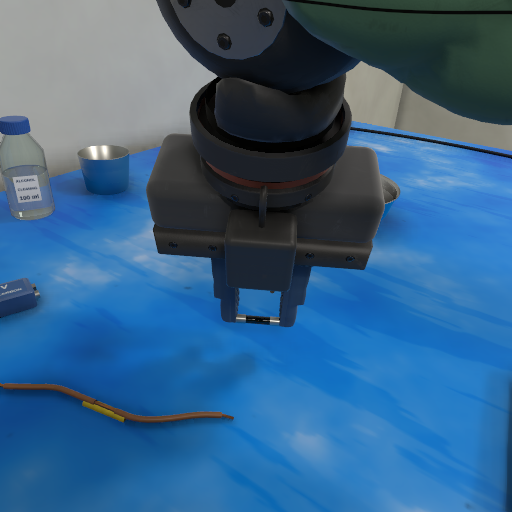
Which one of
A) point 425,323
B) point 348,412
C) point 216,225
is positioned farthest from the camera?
point 425,323

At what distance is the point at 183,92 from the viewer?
828 mm

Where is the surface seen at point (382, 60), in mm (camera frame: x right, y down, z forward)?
(34, -52, 115)

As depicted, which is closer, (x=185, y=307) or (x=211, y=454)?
(x=211, y=454)

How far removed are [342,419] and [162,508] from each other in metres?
0.122

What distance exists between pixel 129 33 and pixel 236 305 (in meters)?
0.584

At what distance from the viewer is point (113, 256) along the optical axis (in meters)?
0.444

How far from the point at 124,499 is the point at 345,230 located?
0.183 m

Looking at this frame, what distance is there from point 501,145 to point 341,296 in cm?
178.1

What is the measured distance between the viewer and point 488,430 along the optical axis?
28.2cm

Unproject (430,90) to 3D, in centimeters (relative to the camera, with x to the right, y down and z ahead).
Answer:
(4.8, -4.5, 11.8)

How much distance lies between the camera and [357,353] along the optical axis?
0.338 metres

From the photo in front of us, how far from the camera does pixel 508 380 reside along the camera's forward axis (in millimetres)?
321

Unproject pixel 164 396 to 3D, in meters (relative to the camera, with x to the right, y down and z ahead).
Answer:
(-0.062, 0.095, 0.291)

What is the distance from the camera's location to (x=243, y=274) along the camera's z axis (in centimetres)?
20.4

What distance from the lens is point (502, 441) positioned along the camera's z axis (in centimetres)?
27.5

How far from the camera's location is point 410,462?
25.8 cm

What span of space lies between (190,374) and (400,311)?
196 mm

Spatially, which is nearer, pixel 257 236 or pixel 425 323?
pixel 257 236

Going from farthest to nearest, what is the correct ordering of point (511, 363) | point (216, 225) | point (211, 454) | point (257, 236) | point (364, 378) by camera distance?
point (511, 363)
point (364, 378)
point (211, 454)
point (216, 225)
point (257, 236)

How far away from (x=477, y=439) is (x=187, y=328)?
0.219 meters

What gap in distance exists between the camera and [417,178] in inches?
27.73
